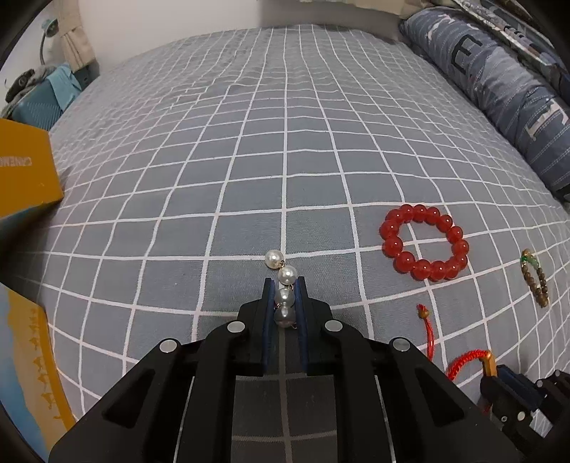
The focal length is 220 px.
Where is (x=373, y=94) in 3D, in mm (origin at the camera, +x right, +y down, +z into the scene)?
(162, -250, 309)

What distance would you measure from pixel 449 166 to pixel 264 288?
9.76 inches

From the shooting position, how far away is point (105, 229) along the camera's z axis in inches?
5.94

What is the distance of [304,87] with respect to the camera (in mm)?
311

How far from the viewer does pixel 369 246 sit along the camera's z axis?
13.9cm

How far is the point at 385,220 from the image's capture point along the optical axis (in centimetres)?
14.8

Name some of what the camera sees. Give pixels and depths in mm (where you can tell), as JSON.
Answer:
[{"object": "grey checked bedspread", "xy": [249, 142], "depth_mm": 212}, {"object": "red bead bracelet", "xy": [423, 242]}, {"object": "blue patterned pillow", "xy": [499, 82]}, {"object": "yellow box", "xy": [25, 171]}, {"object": "pearl strand", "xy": [281, 270]}, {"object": "brown wooden bead bracelet", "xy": [534, 278]}]

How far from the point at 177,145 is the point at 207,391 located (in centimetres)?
24.7

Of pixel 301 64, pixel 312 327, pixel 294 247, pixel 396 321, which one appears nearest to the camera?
pixel 312 327

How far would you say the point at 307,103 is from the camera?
272 mm

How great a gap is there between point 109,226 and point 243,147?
0.501 feet

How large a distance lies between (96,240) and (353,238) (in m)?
0.217

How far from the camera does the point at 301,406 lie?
3.36 inches

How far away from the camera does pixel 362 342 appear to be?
67 millimetres

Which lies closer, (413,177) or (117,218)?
(117,218)

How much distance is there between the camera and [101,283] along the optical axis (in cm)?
12.2

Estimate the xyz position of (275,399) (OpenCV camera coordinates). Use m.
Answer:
(-0.004, 0.084, 0.088)

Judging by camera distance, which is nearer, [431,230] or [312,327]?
[312,327]
